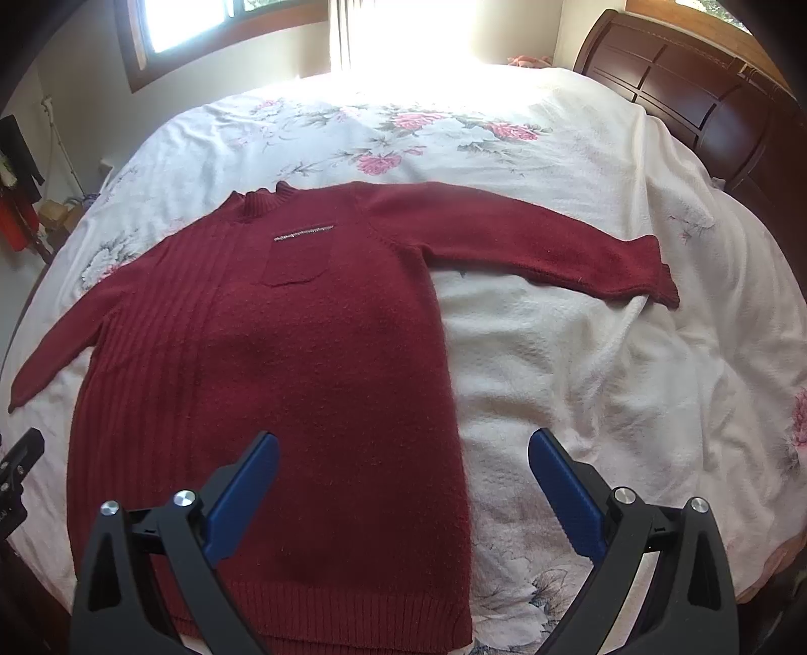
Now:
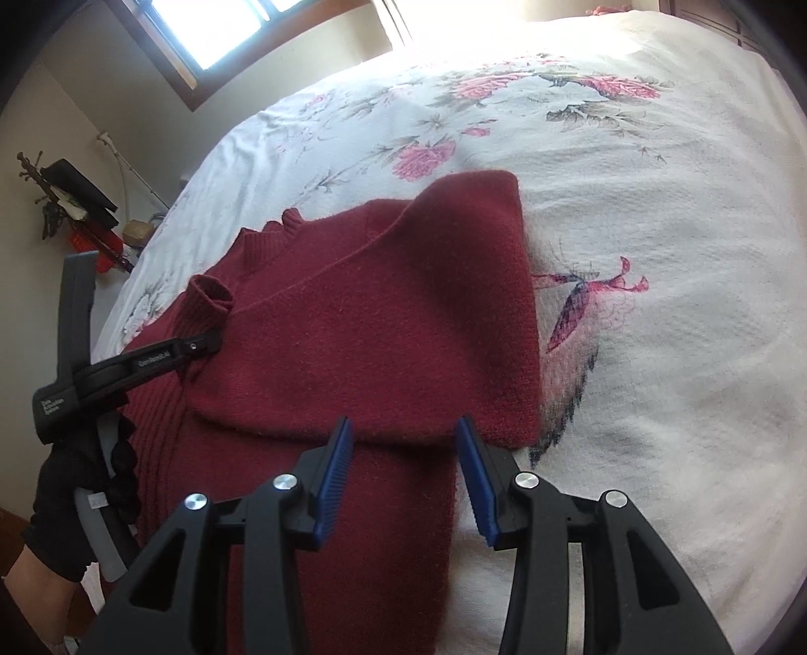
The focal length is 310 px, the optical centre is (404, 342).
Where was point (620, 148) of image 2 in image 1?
[498, 169]
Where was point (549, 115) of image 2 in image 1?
[459, 147]
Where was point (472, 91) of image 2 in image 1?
[407, 123]
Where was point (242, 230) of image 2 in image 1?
[233, 192]
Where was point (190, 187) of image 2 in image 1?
[135, 163]
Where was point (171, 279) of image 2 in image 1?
[138, 233]
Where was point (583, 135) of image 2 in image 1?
[478, 161]
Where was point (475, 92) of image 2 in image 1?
[410, 124]
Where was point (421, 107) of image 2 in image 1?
[370, 129]
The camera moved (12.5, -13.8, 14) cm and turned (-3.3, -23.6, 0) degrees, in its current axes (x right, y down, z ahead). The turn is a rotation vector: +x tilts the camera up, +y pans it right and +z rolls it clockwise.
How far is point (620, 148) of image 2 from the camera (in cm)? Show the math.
In image 1: (498, 169)
Lens distortion: too large to triangulate
Depth by eye ≈ 17.9 cm
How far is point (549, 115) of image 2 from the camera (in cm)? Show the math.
In image 1: (459, 147)
Lens distortion: too large to triangulate
Depth by eye ≈ 24.2 cm
